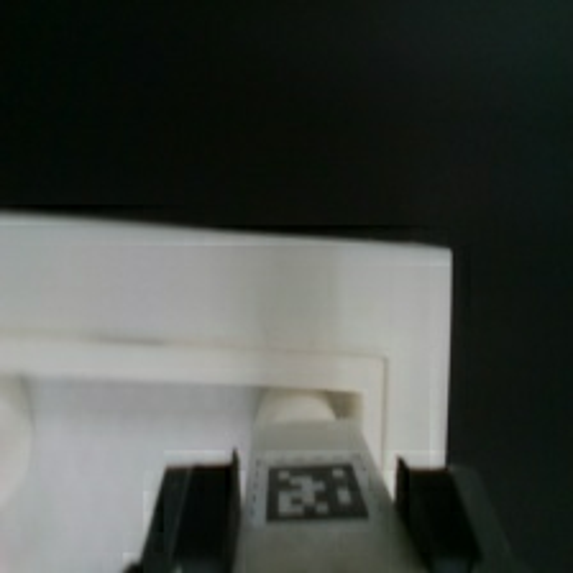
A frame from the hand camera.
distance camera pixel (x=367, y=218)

158mm

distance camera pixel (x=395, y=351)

132mm

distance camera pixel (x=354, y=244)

130mm

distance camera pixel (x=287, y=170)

155mm

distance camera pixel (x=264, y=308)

130mm

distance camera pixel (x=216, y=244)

128mm

